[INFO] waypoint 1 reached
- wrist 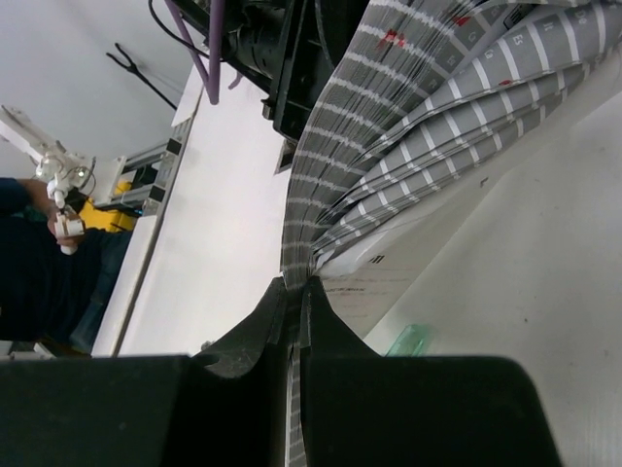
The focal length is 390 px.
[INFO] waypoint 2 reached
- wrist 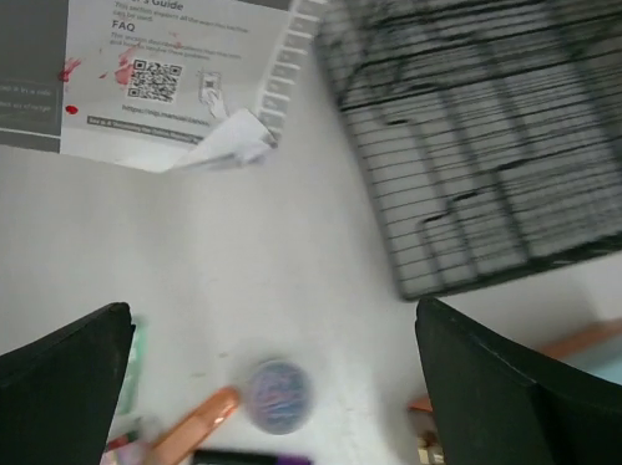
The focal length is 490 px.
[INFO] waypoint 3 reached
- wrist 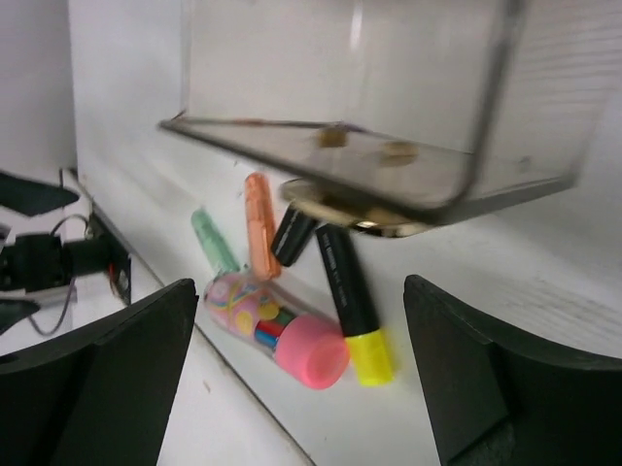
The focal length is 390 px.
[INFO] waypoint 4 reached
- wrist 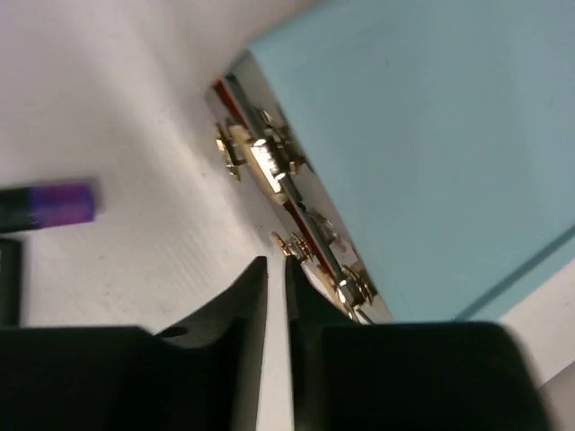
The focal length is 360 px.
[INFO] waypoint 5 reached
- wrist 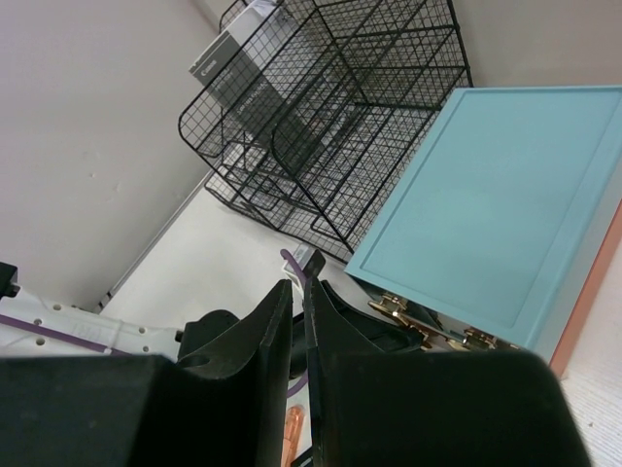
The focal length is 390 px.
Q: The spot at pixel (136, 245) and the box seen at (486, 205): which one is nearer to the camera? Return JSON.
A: {"value": "box seen at (486, 205)"}
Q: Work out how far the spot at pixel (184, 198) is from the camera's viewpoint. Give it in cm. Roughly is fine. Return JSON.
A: {"value_cm": 102}
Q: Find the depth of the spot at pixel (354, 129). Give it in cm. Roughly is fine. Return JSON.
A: {"value_cm": 71}
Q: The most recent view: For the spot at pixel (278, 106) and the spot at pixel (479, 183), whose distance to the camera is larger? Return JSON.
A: {"value": "spot at pixel (278, 106)"}
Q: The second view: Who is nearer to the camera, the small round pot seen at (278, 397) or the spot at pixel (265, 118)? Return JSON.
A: {"value": "spot at pixel (265, 118)"}
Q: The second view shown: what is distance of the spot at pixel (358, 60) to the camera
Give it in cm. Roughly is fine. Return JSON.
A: {"value_cm": 55}
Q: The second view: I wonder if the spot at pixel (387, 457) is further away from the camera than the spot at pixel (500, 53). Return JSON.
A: {"value": false}
